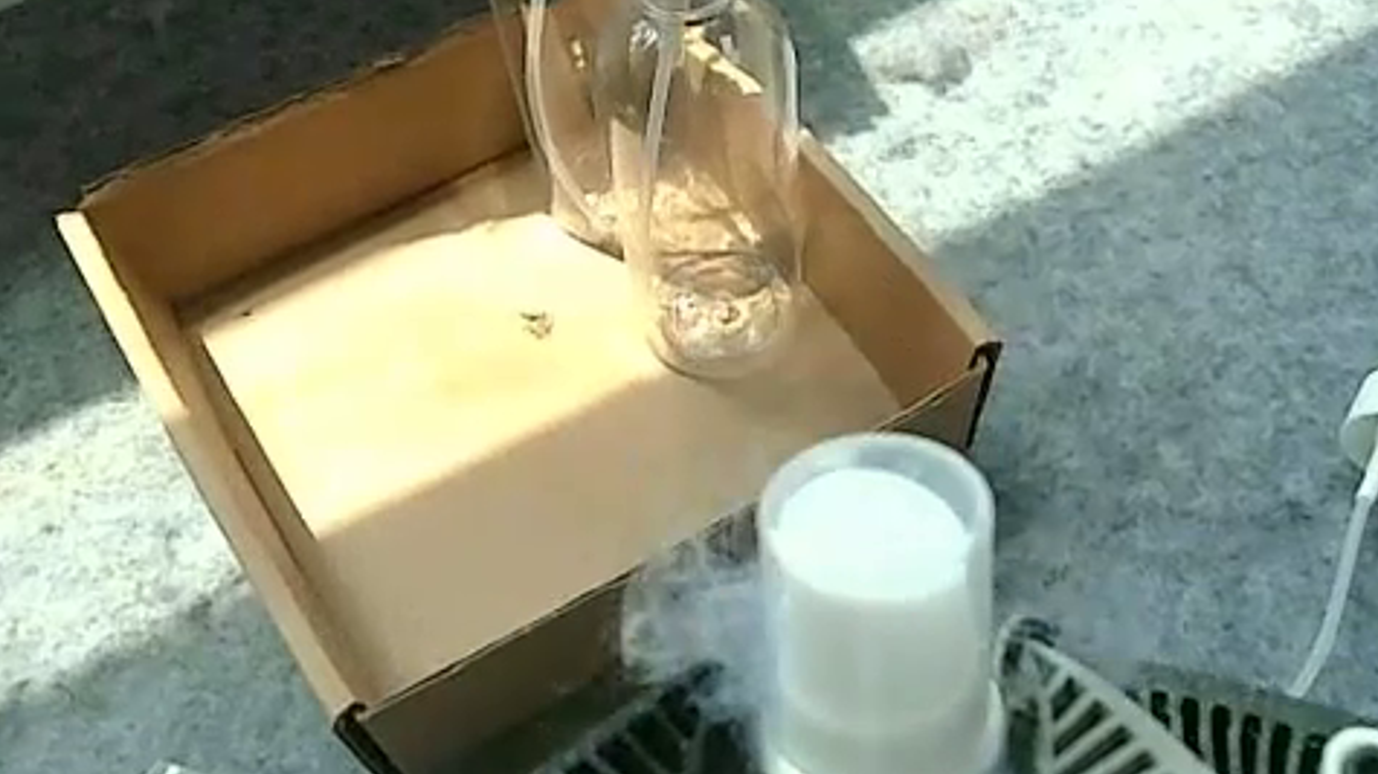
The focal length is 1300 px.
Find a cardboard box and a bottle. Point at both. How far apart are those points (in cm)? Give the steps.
Cardboard box: at (427, 424), depth ≈ 31.3 cm
Bottle: at (700, 68), depth ≈ 25.3 cm
Gap in the image plane ≈ 9.6 cm
Depth gap = 31.3 - 25.3 = 6.0 cm
Total distance = √(gap in the image plane² + depth gap²) = √(9.6² + 6.0²) = 11.3 cm
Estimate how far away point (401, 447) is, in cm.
30.9
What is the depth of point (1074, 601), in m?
0.291
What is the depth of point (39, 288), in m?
0.335
